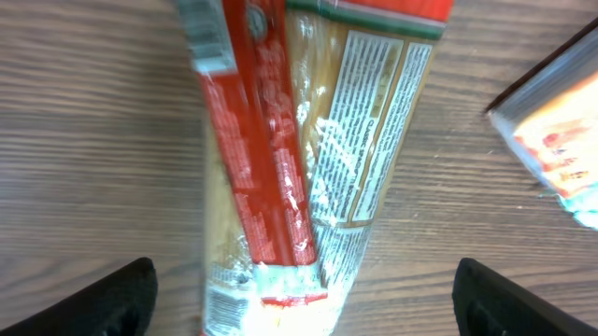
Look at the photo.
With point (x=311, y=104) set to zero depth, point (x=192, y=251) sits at 7.6 cm.
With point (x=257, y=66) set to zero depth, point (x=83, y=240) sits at 8.4 cm.
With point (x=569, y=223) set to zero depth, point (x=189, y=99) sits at -4.3 cm.
